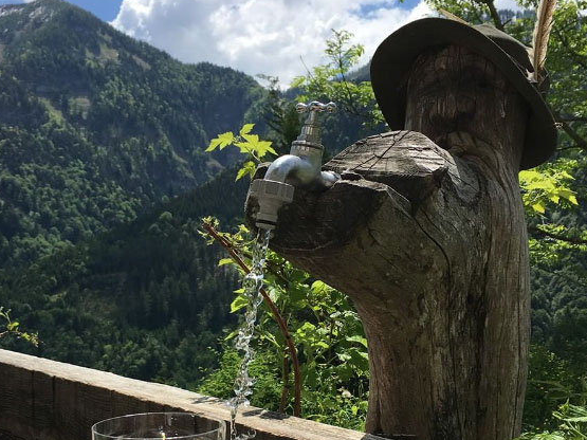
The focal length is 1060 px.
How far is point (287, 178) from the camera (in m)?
1.088
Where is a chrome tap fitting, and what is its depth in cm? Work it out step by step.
Position in the image: (294, 168)
Endpoints: (259, 227), (332, 103)
Size in pixels = sqrt((332 - 259)^2 + (227 - 103)^2) = 144 px
True size ≈ 14.9 cm
Depth = focal length * true size / size in pixels = 1060 * 14.9 / 144 = 109.7 cm
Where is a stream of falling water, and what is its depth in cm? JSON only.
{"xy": [246, 382], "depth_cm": 118.7}
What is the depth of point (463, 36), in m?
1.278
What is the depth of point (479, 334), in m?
1.278
